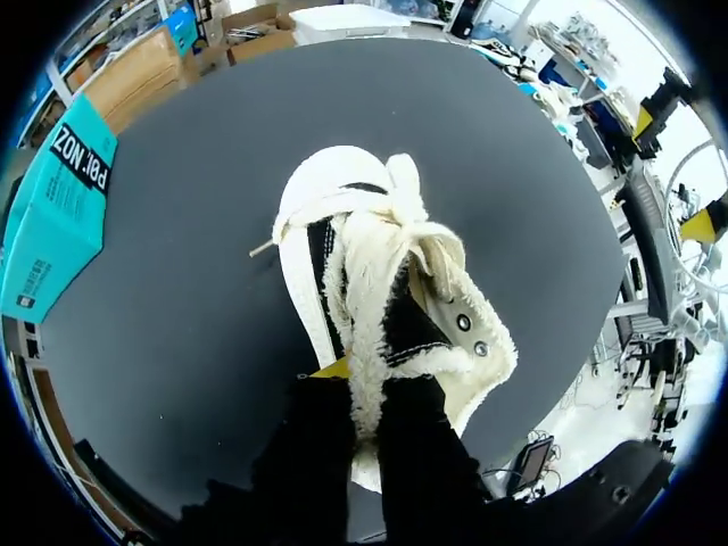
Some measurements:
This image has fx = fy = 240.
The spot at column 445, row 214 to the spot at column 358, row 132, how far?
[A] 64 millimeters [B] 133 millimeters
[B]
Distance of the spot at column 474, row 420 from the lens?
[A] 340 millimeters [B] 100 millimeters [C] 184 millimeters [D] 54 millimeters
[C]
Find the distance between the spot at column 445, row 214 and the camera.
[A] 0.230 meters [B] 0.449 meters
[A]
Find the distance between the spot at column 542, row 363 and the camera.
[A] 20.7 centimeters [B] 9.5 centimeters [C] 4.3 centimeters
[A]
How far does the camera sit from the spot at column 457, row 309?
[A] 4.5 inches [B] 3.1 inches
[A]
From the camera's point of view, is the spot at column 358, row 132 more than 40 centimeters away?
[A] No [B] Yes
[A]
